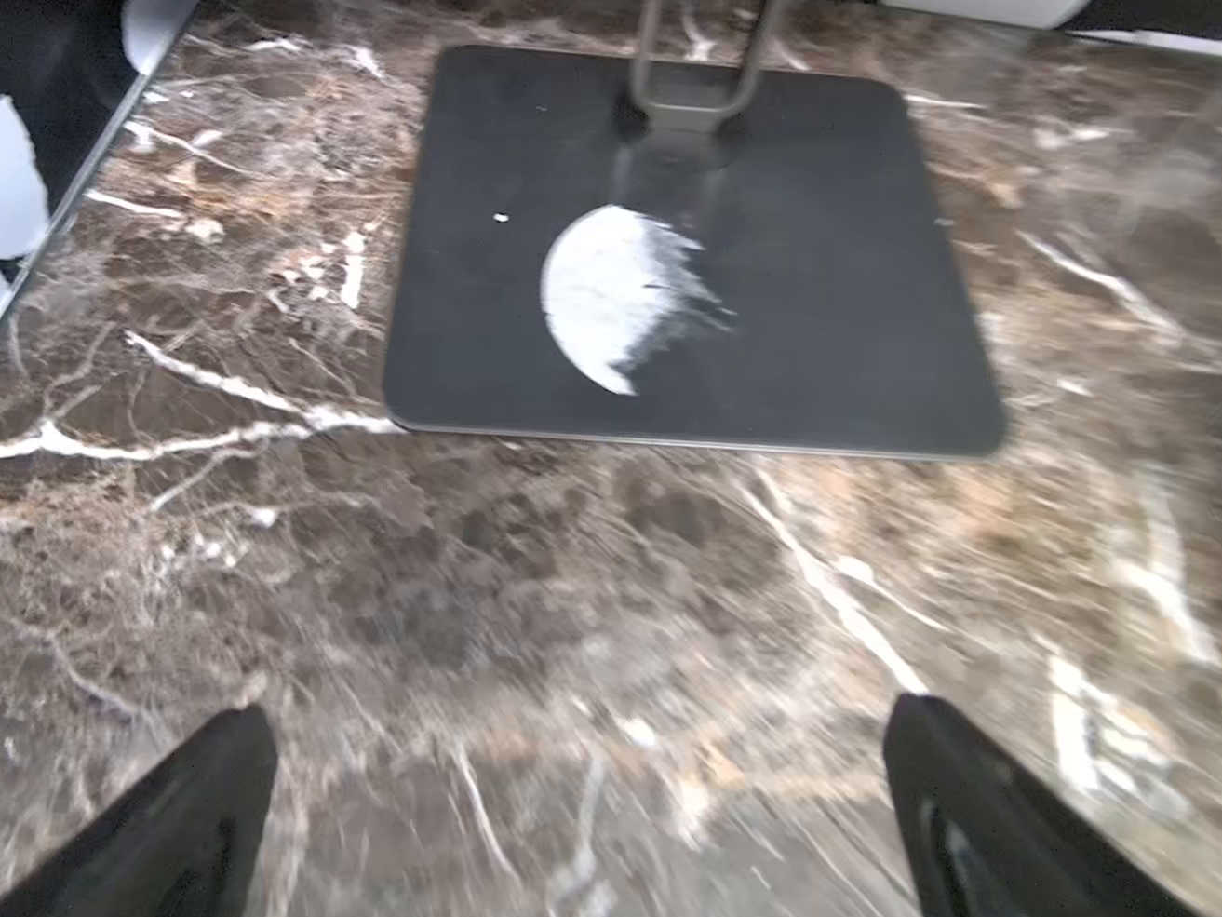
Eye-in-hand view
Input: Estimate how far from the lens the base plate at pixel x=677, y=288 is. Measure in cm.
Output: The depth is 27.3 centimeters.
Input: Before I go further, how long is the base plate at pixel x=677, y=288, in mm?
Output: 252 millimeters.
